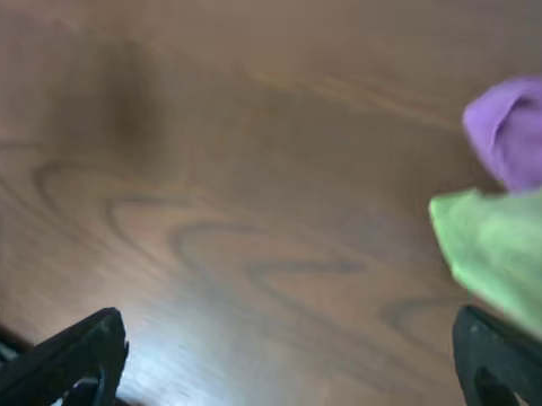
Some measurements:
Question: I want to know how far the point at (177, 41) is from the camera. Measure in millimeters. Return JSON.
Answer: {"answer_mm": 508}

Question: I want to know how far the point at (236, 327) is from the camera. Measure in millimeters. Return JSON.
Answer: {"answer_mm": 361}

Question: I want to know how far the point at (2, 317) is from the camera. Measure in millimeters. Return JSON.
Answer: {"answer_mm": 402}

Question: I want to know how far the point at (114, 385) is from the camera. Measure in millimeters. Return JSON.
Answer: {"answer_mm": 93}

Question: I want to know how far the point at (114, 202) is from the camera. Measure in millimeters. Return JSON.
Answer: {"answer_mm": 432}

Question: I want to know how far the point at (44, 165) is from the camera. Measure in millimeters. Return JSON.
Answer: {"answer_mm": 465}

